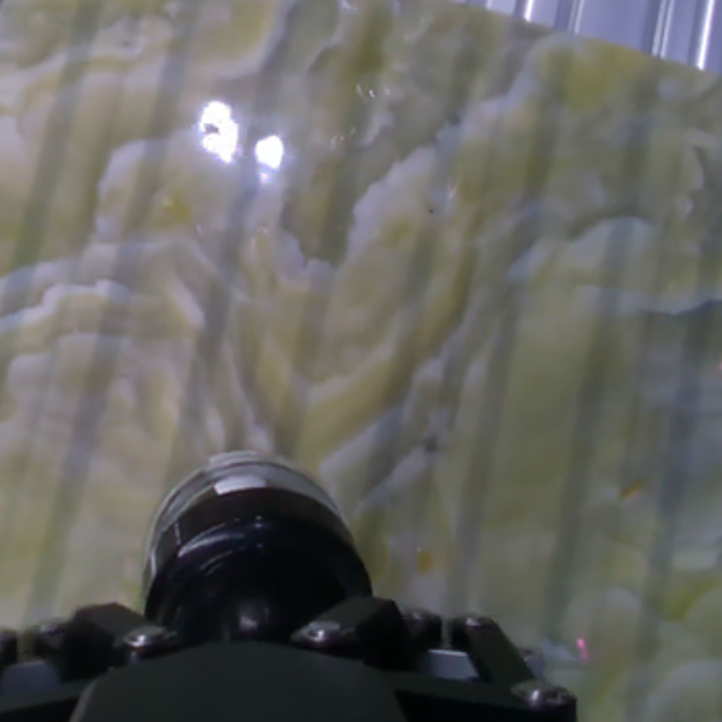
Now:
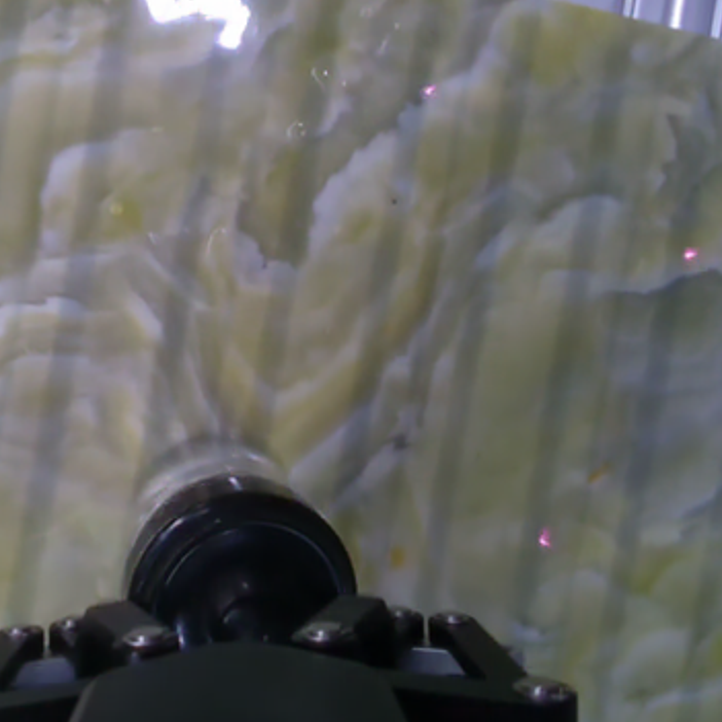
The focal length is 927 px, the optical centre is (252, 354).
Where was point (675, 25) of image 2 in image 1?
[701, 66]
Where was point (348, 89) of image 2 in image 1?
[390, 106]
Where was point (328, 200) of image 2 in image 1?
[367, 206]
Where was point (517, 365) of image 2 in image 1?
[549, 375]
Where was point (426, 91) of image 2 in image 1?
[464, 111]
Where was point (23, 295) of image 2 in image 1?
[75, 276]
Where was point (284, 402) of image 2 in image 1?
[318, 395]
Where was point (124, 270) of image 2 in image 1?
[171, 259]
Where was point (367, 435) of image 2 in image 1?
[398, 435]
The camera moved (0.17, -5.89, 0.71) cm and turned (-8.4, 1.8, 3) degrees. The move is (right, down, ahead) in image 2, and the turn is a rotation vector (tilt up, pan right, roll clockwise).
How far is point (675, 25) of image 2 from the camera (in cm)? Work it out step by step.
Match in image 1: (701, 66)
Lens distortion: small
Corrected for the turn = (701, 66) rotated by (8.4, -1.8, -3) degrees = (672, -110)
Shift in y = -110 - 25 = -135 px
Pixels from centre = -110 - 354 = -464 px
Depth = (focal length * move down - pixels from centre * move ahead) / shift = (927 * (-5.89) - (-464) * 0.71) / (-135) = (-5460.03 - (-329.44)) / (-135) = -5130.59 / (-135) = 38.0 cm
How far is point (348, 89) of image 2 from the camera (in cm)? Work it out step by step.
Match in image 1: (390, 106)
Lens distortion: small
Corrected for the turn = (390, 106) rotated by (8.4, -1.8, -3) degrees = (349, -52)
Shift in y = -52 - 89 = -141 px
Pixels from centre = -52 - 354 = -406 px
Depth = (focal length * move down - pixels from centre * move ahead) / shift = (927 * (-5.89) - (-406) * 0.71) / (-141) = (-5460.03 - (-288.26)) / (-141) = -5171.77 / (-141) = 36.7 cm
